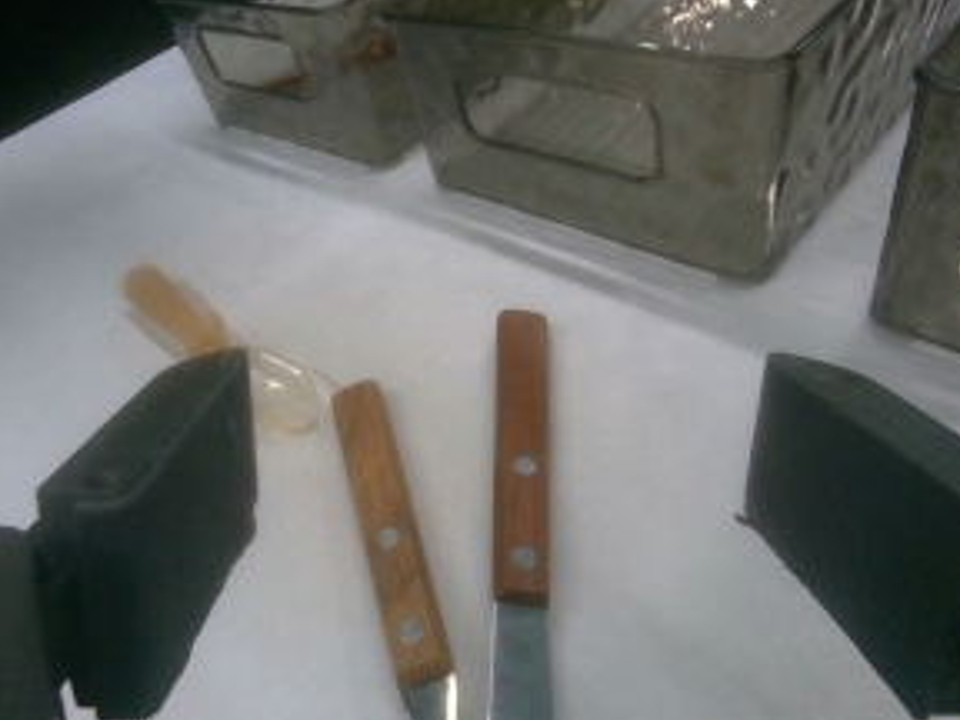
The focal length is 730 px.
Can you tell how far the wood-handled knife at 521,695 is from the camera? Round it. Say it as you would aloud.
sixteen centimetres
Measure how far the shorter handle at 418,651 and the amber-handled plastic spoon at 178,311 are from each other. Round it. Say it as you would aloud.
eighteen centimetres
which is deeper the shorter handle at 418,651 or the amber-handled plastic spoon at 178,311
the amber-handled plastic spoon
